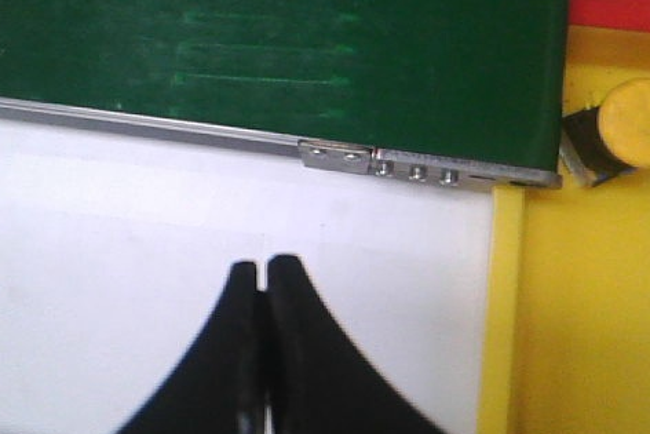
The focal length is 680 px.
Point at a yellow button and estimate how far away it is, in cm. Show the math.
Location: (645, 116)
Edges: (647, 79), (647, 167)
Apparent span = 167 - 79 = 88 px
Physical span ≈ 3.7 cm
Depth = focal length × physical span / apparent span = 680 × 3.7 / 88 = 28.6 cm
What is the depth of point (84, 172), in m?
0.38
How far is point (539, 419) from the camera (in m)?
0.33
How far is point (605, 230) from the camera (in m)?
0.34
